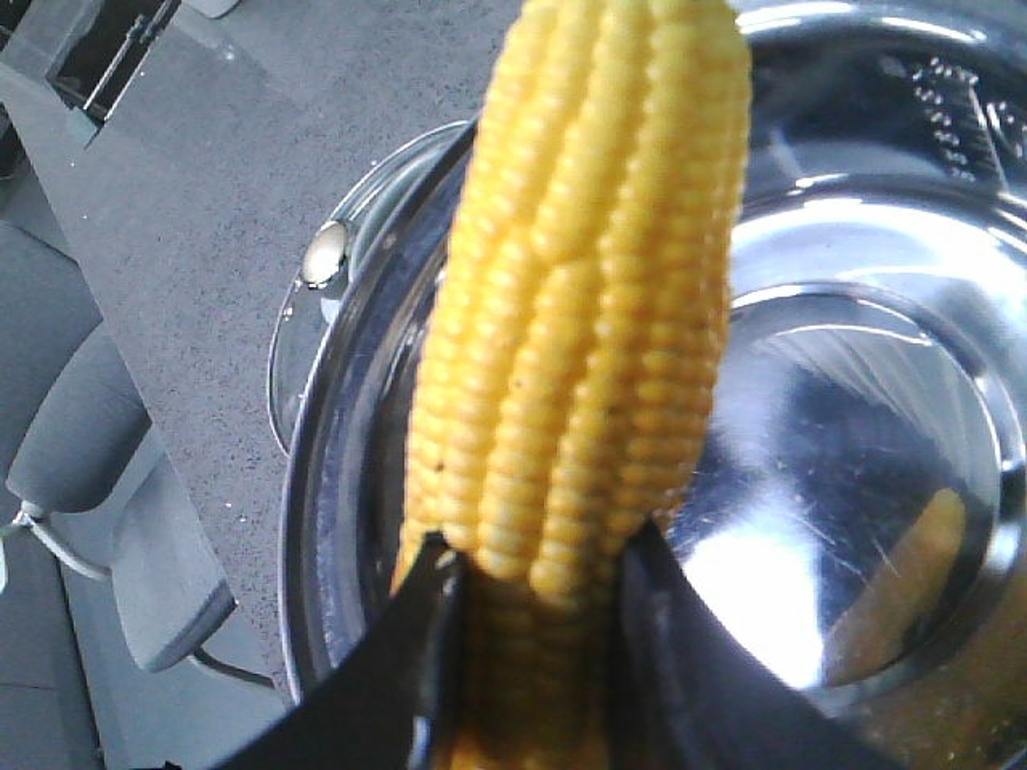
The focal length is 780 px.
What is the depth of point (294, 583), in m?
0.21
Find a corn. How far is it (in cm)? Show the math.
Position in the image: (580, 329)
Endpoints: (425, 347), (707, 409)
Apparent size = √((707 - 425)² + (409 - 347)²) = 289 px
Real size ≈ 3.8 cm
Distance from the camera = focal length · real size / apparent size = 780 · 3.8 / 289 = 10.3 cm
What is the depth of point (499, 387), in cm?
9.7
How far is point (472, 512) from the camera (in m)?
0.10
